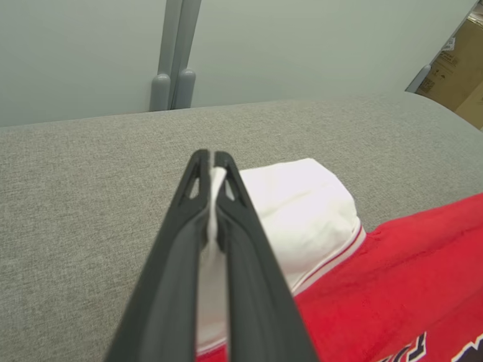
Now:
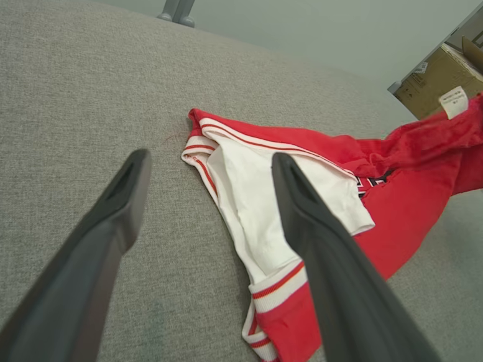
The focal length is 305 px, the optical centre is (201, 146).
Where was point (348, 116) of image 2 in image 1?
[426, 185]
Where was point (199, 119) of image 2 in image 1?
moved
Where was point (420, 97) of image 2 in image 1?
[455, 77]
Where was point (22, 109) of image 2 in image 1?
out of view
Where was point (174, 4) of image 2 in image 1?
[167, 60]
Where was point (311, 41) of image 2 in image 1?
[325, 53]
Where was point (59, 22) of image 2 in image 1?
[31, 212]
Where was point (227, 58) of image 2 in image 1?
[260, 160]
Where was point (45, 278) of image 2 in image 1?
on the gripper
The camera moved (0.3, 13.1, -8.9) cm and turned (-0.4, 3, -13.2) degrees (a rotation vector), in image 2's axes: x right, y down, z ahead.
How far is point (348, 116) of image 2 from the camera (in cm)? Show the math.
In image 1: (426, 185)
Lens distortion: small
Corrected for the turn = (426, 185) rotated by (0.4, -3, 13.2) degrees = (388, 228)
Parallax in y = 228 - 116 = 112 px
Pixels from centre = 228 - 146 = 82 px
Depth = (focal length * move down - pixels from centre * move ahead) / parallax = (305 * 13.1 - 82 * (-8.9)) / 112 = (3995.5 - (-729.8)) / 112 = 4725.3 / 112 = 42.2 cm
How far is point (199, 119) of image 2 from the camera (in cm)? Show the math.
In image 1: it moved, so can't triangulate
Depth: about 25.3 cm
